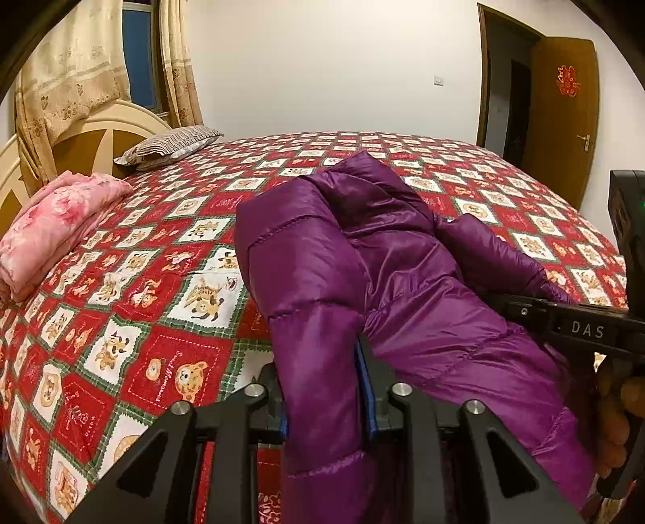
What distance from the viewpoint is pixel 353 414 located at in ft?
0.288

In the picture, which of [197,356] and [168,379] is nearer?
[168,379]

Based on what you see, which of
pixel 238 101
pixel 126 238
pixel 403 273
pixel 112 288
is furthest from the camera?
pixel 238 101

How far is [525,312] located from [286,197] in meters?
0.173

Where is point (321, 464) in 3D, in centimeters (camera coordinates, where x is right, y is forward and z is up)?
(-0.1, 7.6, -7.2)

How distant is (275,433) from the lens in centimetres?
6.6

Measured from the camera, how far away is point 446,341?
0.374ft

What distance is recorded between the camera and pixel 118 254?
335mm

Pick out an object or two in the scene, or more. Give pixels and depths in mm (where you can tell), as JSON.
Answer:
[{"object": "brown door", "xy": [564, 113]}, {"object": "folded pink blanket", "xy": [52, 229]}, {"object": "red patterned bed", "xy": [161, 323], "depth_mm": 213}, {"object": "striped pillow", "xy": [169, 146], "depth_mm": 881}]

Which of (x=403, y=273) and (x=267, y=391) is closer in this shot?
(x=267, y=391)

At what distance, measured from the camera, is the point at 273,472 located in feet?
0.391

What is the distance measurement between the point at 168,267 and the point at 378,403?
1.066ft

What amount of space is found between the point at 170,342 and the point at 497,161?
112.4 centimetres

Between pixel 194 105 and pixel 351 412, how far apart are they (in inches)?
78.55

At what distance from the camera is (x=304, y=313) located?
0.335 ft

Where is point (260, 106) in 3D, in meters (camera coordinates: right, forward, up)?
(-0.541, 1.661, 1.440)

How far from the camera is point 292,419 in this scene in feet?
0.261

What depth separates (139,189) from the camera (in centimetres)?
65.6
